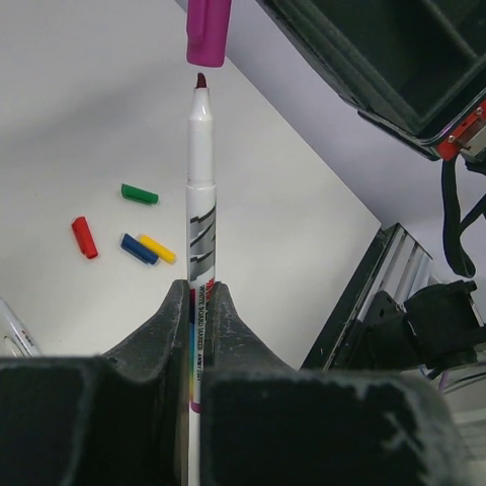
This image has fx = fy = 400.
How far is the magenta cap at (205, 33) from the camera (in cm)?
10.7
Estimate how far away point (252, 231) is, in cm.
51.4
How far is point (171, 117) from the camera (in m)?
0.54
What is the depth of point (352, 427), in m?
0.03
